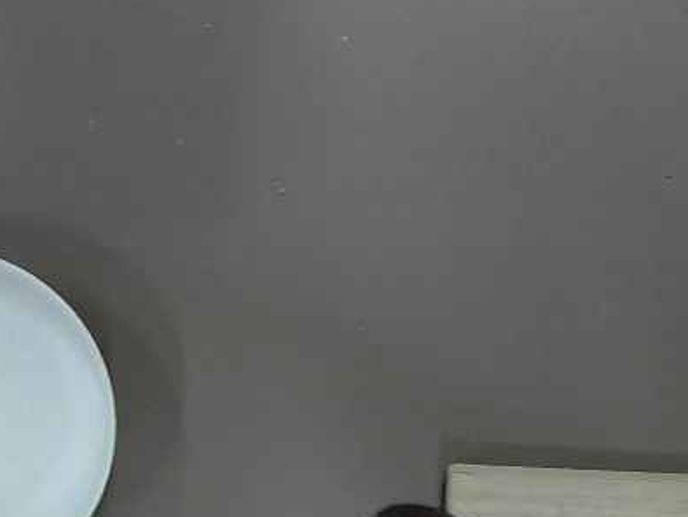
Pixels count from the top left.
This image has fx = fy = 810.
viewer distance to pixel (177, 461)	18.7 in.
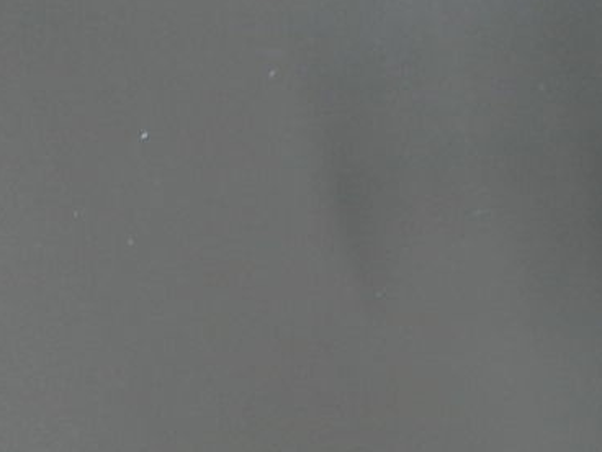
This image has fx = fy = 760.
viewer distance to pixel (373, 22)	12.2 in.
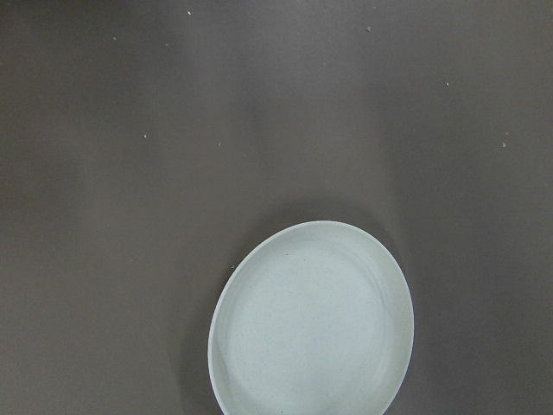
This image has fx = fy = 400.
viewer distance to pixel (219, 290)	13.3 in.
